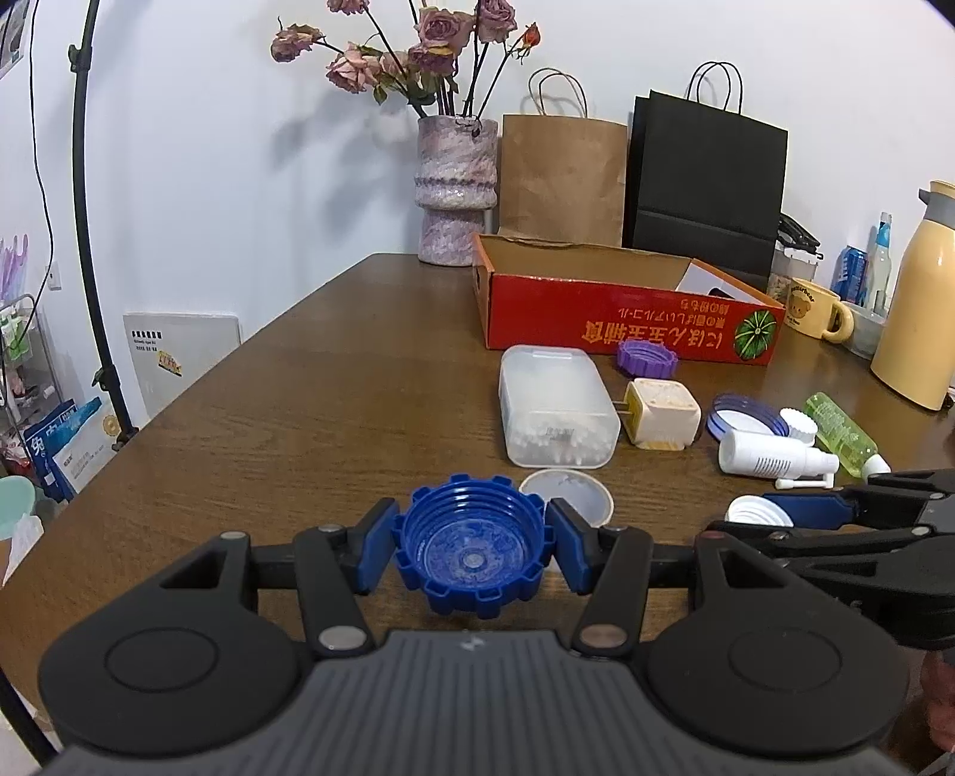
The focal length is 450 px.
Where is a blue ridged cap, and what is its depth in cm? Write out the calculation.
Pixel: (476, 542)
Opposite edges: (394, 542), (552, 550)
Apparent size = √((552 - 394)² + (550 - 542)²) = 158 px
Physical size ≈ 4.9 cm
Depth = focal length · physical size / apparent size = 450 · 4.9 / 158 = 14.0 cm
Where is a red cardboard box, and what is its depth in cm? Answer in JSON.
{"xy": [588, 297], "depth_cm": 37.7}
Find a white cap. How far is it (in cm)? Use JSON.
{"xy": [800, 429], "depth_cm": 28.1}
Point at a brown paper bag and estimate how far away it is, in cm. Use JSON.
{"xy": [561, 165], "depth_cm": 63.6}
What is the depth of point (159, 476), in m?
0.219
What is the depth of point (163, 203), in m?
0.776
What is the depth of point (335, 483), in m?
0.234
